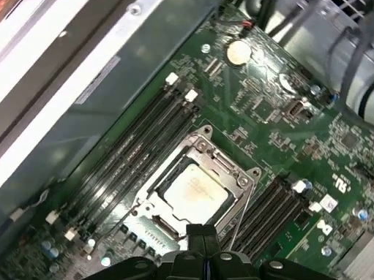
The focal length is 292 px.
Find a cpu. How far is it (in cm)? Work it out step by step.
Position in the image: (196, 192)
Opposite edges: (177, 217), (211, 177)
Apparent size = √((211 - 177)² + (217 - 177)²) = 52 px
Physical size ≈ 4.4 cm
Distance = focal length · physical size / apparent size = 292 · 4.4 / 52 = 24.7 cm
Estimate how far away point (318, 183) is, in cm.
25.1
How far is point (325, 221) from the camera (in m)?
0.25
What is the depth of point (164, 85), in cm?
24.3
